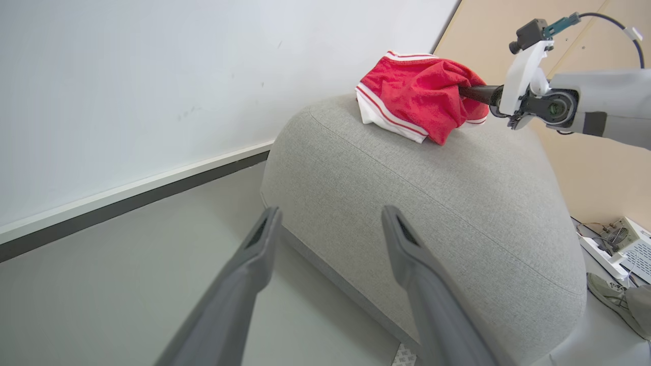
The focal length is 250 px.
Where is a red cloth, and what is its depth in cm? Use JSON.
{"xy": [412, 80], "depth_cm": 36.8}
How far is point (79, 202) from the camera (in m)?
0.43
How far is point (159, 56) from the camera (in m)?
0.40
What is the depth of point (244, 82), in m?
0.57
